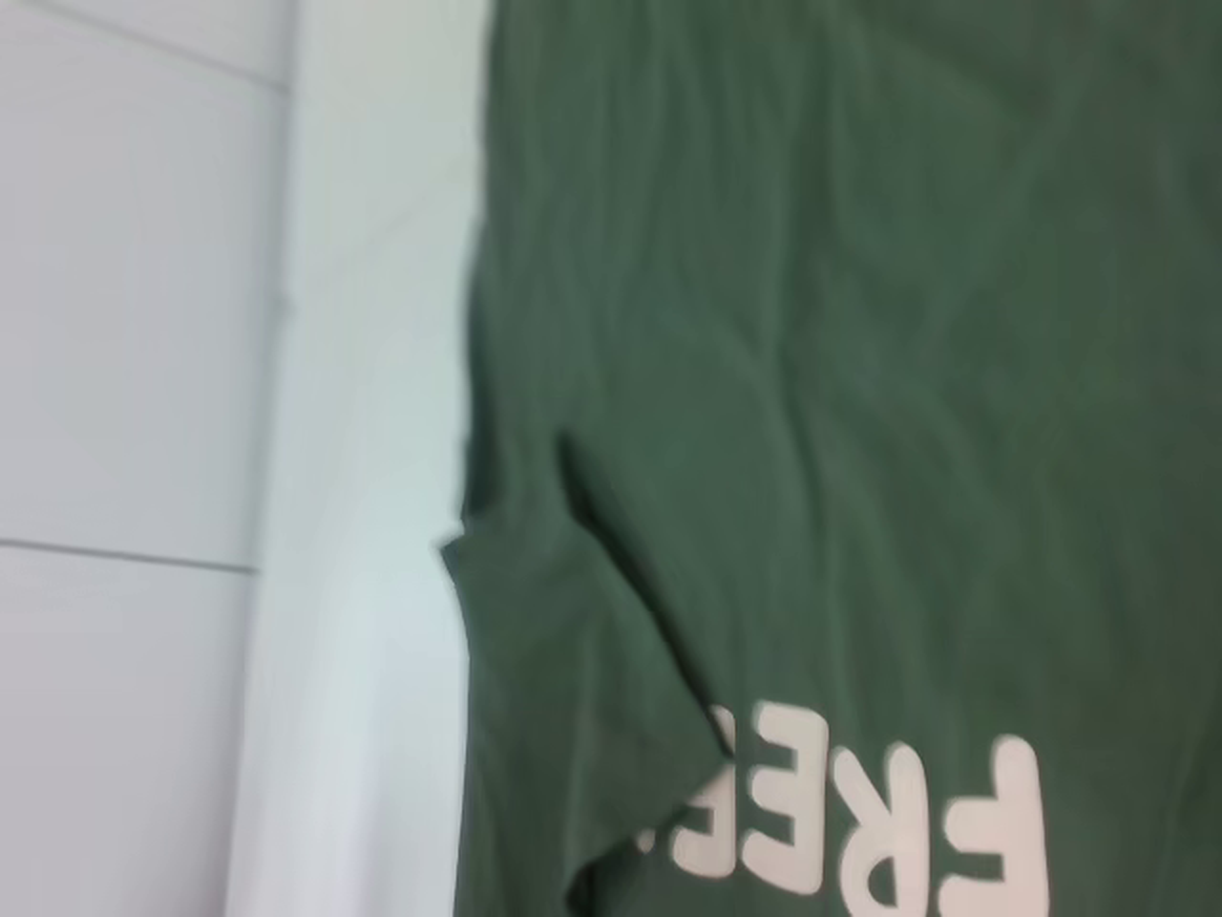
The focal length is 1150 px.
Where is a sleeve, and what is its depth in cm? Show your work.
Position in the image: (592, 740)
Edges: (579, 524), (591, 865)
Size in pixels = √((591 − 579)² + (865 − 524)²) = 341 px
Real size ≈ 12.8 cm
Distance from the camera = focal length × real size / size in pixels = 1150 × 12.8 / 341 = 43.2 cm
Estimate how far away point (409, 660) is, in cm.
62.8
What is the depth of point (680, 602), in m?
0.416
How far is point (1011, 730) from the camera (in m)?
0.293
